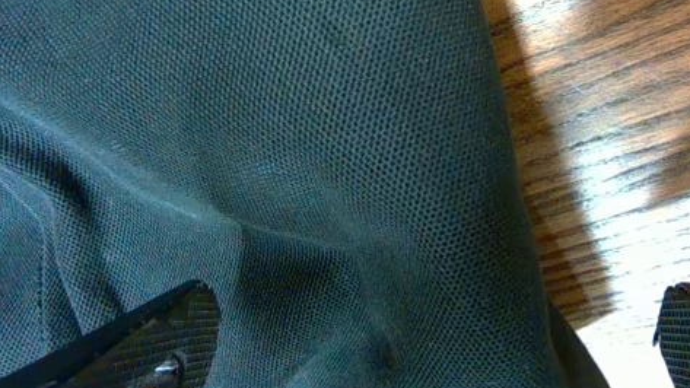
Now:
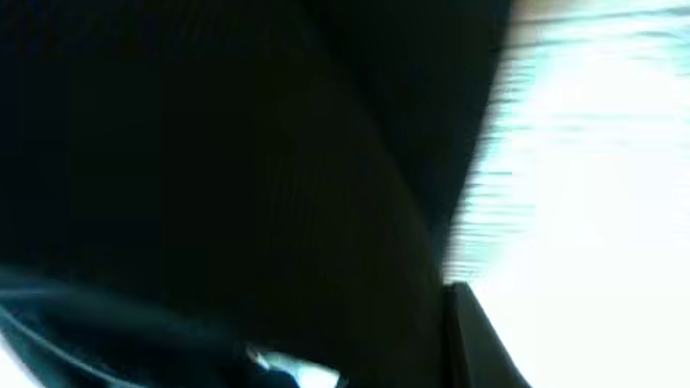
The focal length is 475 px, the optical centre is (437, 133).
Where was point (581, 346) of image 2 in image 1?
out of view
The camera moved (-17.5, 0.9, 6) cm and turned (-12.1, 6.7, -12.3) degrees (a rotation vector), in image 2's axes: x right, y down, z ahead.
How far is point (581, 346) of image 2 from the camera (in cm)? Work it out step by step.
Match in image 1: out of view, so can't triangulate
Depth ≈ 17.5 cm
